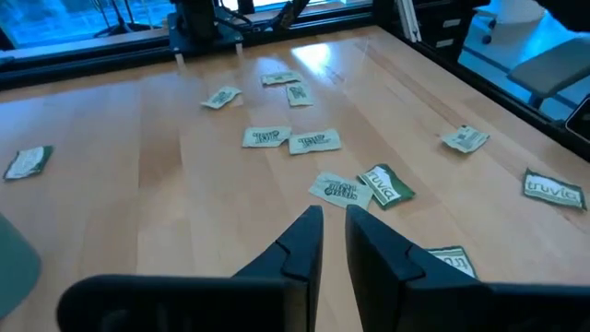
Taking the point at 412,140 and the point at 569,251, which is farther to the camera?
the point at 412,140

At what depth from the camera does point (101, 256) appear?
0.260m

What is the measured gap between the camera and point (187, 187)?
31.6 cm

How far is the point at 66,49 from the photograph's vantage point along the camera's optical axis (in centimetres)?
53.5

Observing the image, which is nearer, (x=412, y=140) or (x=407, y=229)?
(x=407, y=229)

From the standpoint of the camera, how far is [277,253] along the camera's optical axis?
7.0 cm

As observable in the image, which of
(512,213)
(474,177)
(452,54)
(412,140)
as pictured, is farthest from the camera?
(452,54)

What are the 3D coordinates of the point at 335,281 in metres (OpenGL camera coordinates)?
(0.030, -0.091, -0.240)

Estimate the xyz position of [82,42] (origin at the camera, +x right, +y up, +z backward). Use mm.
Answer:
(-408, 240, -560)

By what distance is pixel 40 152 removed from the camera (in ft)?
1.189

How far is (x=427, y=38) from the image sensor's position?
2.221ft

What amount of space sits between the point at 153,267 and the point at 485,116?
1.394ft

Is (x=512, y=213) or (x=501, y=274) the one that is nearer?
(x=501, y=274)

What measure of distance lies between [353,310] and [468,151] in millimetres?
230

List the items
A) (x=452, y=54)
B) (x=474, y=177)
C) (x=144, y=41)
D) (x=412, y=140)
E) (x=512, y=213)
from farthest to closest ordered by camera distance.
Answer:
1. (x=452, y=54)
2. (x=144, y=41)
3. (x=412, y=140)
4. (x=474, y=177)
5. (x=512, y=213)

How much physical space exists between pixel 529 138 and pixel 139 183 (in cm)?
45.7

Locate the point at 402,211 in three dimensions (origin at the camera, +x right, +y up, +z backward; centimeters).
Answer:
(10.1, -4.1, -28.7)

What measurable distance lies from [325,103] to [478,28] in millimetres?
2921

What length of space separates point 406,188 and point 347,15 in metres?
0.476

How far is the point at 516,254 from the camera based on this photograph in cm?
25.2

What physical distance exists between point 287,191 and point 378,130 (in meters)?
0.150

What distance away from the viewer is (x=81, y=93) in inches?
18.22

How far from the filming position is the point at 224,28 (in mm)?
560
